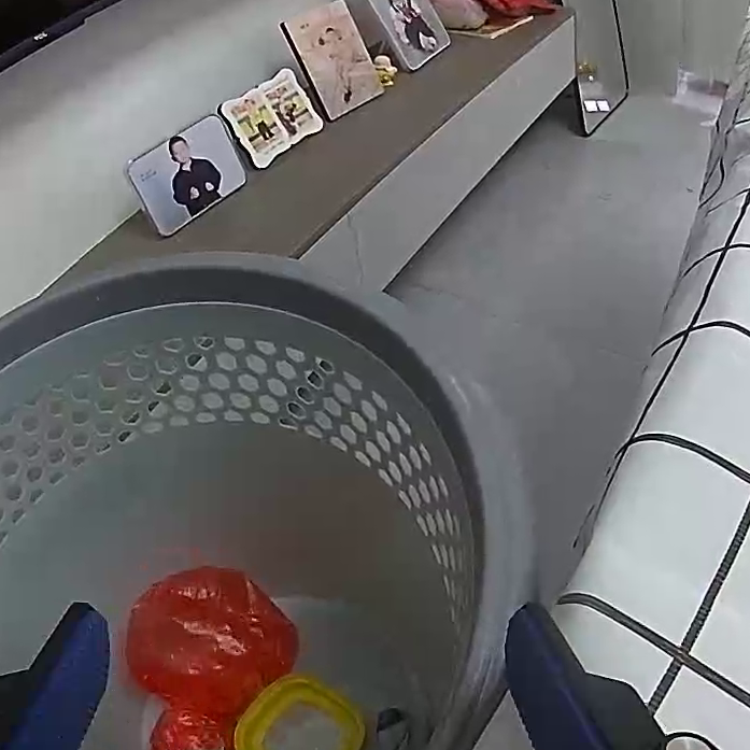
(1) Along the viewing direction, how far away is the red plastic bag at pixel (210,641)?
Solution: Around 36.6cm.
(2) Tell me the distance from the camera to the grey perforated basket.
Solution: The depth is 31.7cm.
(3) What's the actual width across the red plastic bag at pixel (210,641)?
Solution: About 9.1cm.
